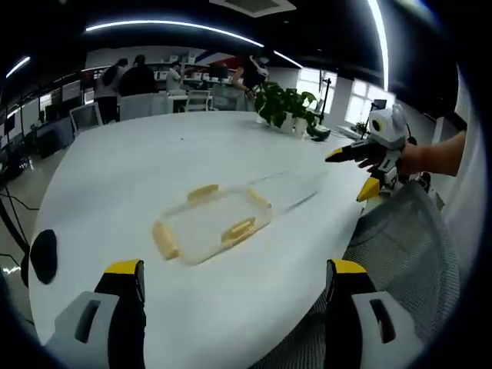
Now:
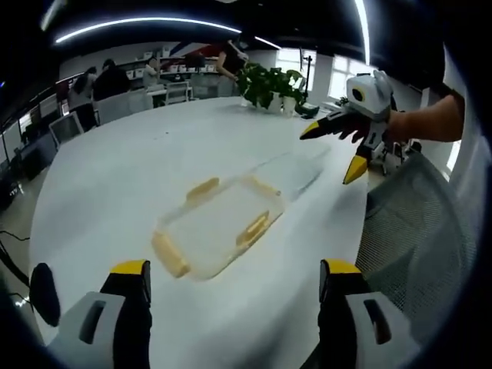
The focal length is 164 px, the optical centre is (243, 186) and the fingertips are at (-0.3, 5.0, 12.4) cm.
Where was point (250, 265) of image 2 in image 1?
[230, 260]
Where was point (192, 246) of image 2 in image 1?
[184, 237]
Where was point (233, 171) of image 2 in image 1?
[235, 181]
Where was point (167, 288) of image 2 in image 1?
[157, 267]
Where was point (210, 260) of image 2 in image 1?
[197, 250]
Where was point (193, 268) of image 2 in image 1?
[181, 254]
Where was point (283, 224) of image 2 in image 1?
[268, 232]
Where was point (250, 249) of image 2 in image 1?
[234, 247]
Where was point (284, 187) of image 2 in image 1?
[276, 202]
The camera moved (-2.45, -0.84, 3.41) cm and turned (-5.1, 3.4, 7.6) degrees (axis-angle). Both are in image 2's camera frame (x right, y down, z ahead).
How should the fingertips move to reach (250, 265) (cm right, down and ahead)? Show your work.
Same point in image 1: (230, 260)
Lens distortion: small
Without the rotation = (230, 260) rotated by (5.1, -3.4, -7.6) degrees = (229, 245)
Disparity in x = 229 - 250 = -21 px
Pixels from centre = 229 - 243 = -14 px
Depth = (focal length * move right - pixels from centre * move ahead) / disparity = (164 * (-2.45) - (-14) * 3.41) / (-21) = (-401.8 - (-47.74)) / (-21) = -354.06 / (-21) = 16.9 cm
Right of the camera: about 0.8 cm
Down from the camera: about 8.9 cm
Offset = (right, down, depth) - fingertips = (0.8, 8.9, 16.9) - (-0.3, 5.0, 12.4) = (1.1, 3.9, 4.5) cm
Would closing now pinch that exact spot? no
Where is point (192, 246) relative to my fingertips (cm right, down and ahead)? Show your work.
Same point in image 1: (184, 237)
Lens distortion: small
Without the rotation = (184, 237) rotated by (5.1, -3.4, -7.6) degrees = (181, 230)
Disparity in y = 230 - 246 = -16 px
Pixels from centre = 230 - 186 = 44 px
Depth = (focal length * move down - pixels from centre * move ahead) / disparity = (164 * (-0.84) - 44 * 3.41) / (-16) = (-137.76 - 150.04) / (-16) = -287.8 / (-16) = 18.0 cm
Right of the camera: about -6.1 cm
Down from the camera: about 7.3 cm
Offset = (right, down, depth) - fingertips = (-6.1, 7.3, 18.0) - (-0.3, 5.0, 12.4) = (-5.8, 2.3, 5.6) cm
Would closing now pinch that exact spot? no
